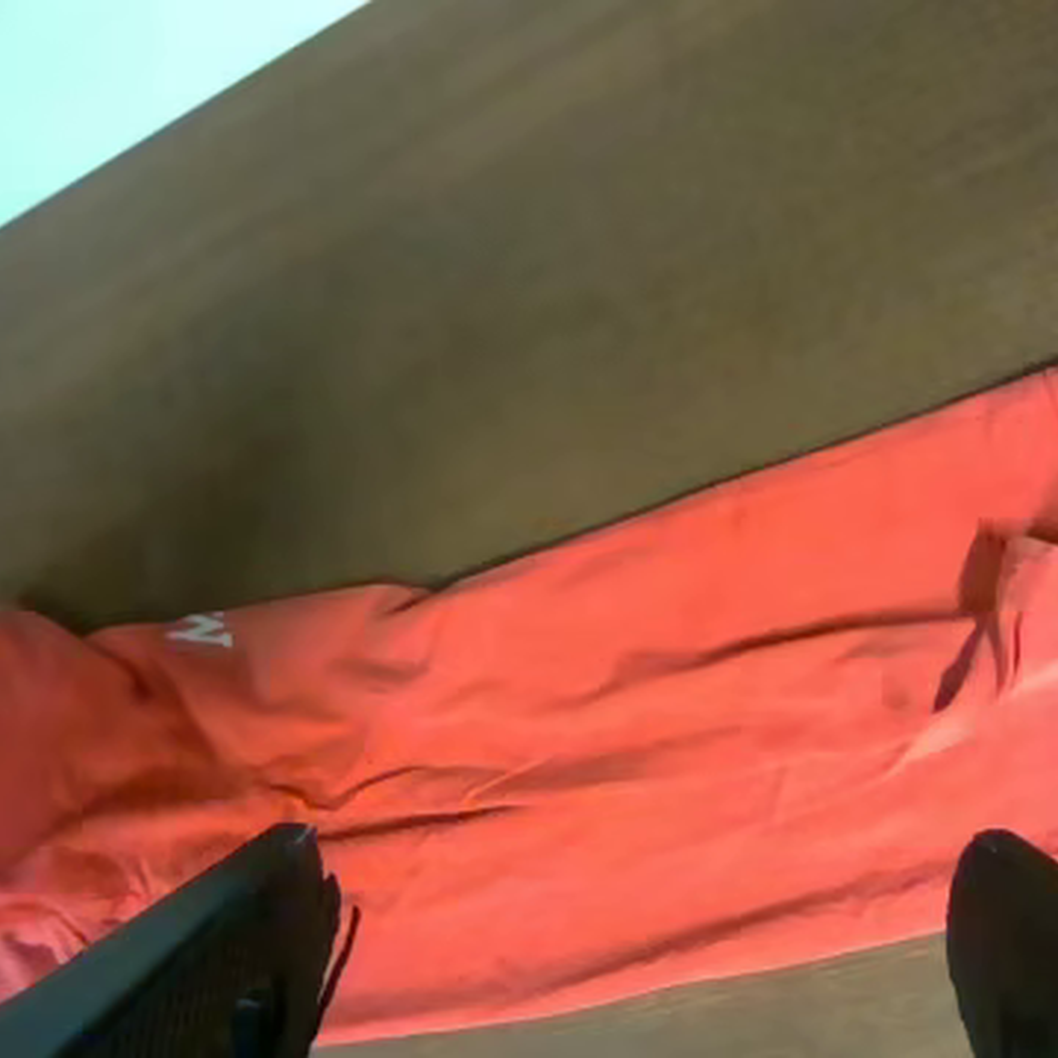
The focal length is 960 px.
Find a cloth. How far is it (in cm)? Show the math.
Position in the image: (650, 753)
Opposite edges: (519, 561), (620, 996)
Size in pixels = sqrt((620 - 519)**2 + (996 - 561)**2) = 447 px
Physical size ~ 20.5 cm
Depth = focal length * physical size / size in pixels = 960 * 20.5 / 447 = 44.0 cm
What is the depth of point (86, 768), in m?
0.512
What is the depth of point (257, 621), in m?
0.523
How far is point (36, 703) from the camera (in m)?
0.523
